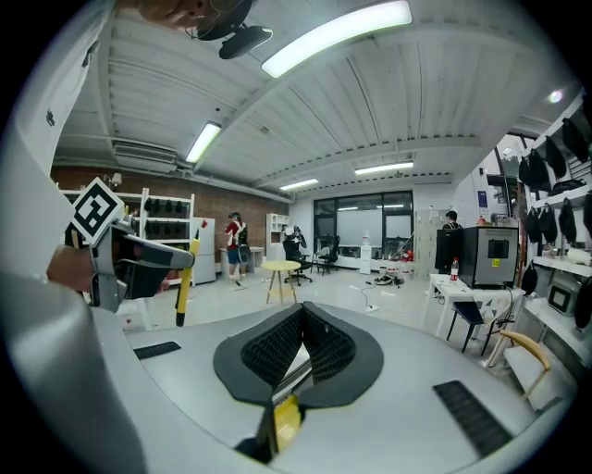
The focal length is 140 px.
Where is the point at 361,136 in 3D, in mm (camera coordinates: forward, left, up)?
(2089, -1053, 1787)

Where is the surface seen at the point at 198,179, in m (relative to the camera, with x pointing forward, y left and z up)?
(2.837, 2.547, 1.405)

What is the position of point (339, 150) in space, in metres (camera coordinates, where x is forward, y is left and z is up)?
(2.592, -0.780, 1.784)

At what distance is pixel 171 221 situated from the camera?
2211mm

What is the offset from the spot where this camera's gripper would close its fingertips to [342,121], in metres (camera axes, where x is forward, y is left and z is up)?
(1.680, -0.638, 1.845)

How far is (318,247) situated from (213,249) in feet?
12.088

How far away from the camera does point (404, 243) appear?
3.636m

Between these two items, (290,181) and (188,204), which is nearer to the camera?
(188,204)

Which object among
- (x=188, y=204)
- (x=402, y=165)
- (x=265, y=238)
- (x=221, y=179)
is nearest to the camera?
(x=402, y=165)

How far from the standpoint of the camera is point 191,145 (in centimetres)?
206.4

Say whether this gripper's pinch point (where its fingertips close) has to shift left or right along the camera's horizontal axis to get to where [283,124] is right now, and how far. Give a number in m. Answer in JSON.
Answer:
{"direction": "left", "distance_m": 0.295}

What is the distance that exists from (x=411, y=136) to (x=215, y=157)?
398.0cm

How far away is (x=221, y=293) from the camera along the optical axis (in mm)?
2443

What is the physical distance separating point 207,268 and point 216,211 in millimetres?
1624

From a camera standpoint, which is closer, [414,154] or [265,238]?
[414,154]

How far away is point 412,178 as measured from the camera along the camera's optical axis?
10.800ft

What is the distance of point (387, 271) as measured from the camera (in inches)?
135.45

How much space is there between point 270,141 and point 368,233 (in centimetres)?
350.3

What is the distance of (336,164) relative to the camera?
2.779 metres

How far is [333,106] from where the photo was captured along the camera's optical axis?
1.510 m

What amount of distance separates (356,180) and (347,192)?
63.4 cm

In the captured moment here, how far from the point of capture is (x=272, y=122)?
1.837m

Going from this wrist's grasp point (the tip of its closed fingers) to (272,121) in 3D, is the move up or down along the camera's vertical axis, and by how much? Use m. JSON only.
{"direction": "up", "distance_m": 1.859}

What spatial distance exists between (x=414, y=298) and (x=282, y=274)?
3138mm

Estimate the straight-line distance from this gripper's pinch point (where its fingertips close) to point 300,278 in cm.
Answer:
367.1

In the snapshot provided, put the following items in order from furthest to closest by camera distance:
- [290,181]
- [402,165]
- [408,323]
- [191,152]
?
[290,181] > [402,165] > [191,152] > [408,323]

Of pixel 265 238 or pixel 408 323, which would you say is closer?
pixel 408 323
